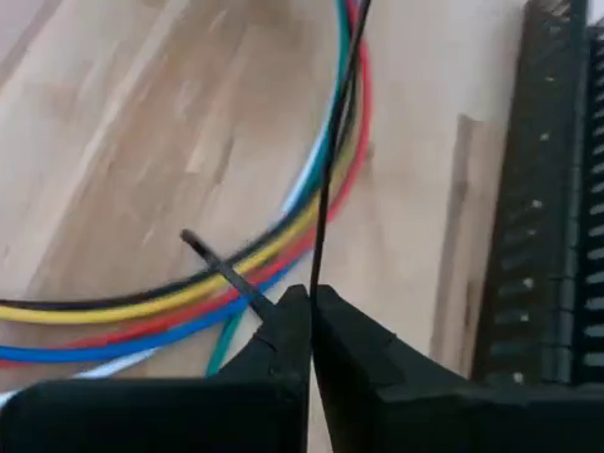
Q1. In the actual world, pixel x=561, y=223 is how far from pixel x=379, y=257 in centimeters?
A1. 8.2cm.

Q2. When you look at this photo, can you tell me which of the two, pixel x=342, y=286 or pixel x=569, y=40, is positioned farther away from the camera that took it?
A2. Pixel x=569, y=40.

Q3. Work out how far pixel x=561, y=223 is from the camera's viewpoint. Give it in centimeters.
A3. 19.2cm.

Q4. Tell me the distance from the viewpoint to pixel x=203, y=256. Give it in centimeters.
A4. 17.0cm.

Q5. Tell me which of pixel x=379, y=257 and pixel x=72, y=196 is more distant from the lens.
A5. Pixel x=379, y=257.

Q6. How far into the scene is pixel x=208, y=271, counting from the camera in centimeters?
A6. 16.8cm.

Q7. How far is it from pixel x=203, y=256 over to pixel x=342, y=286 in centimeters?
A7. 6.4cm.

